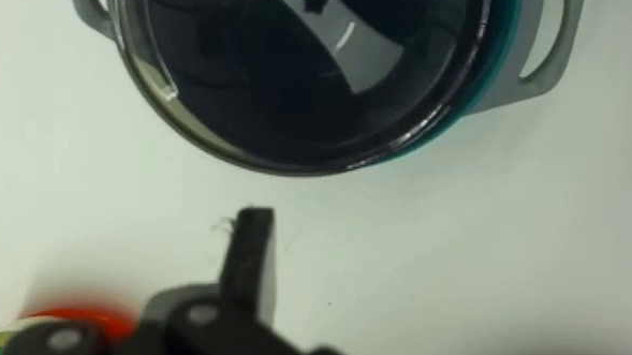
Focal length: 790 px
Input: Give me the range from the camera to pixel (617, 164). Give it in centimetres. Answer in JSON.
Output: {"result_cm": 32.7}
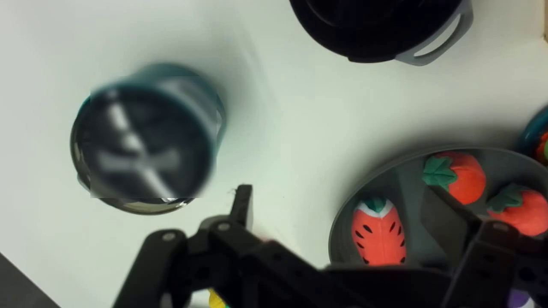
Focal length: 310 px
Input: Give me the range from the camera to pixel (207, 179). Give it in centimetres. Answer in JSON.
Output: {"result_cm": 27.0}
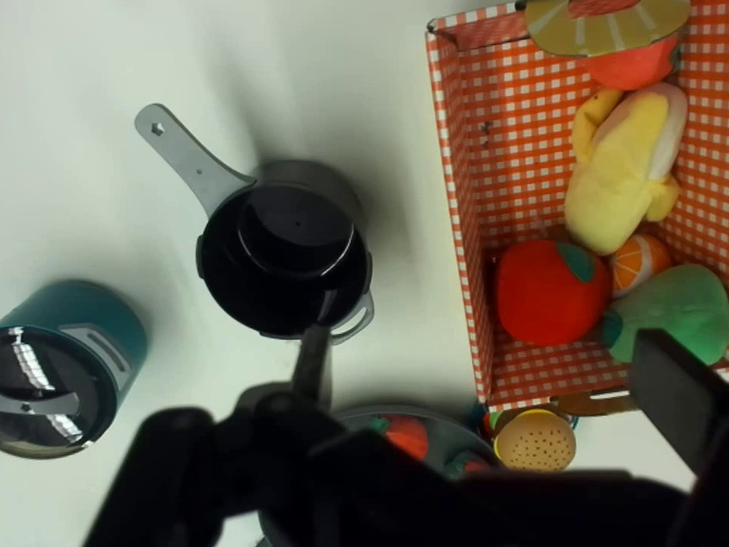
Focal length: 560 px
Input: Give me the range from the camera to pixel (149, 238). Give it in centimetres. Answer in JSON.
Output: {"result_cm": 45.7}
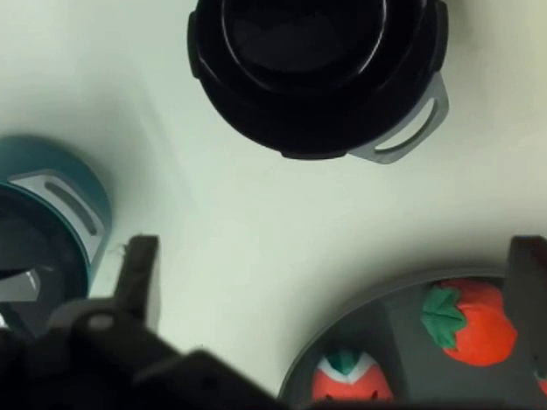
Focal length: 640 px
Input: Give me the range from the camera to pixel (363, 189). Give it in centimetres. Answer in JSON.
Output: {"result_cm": 41.8}
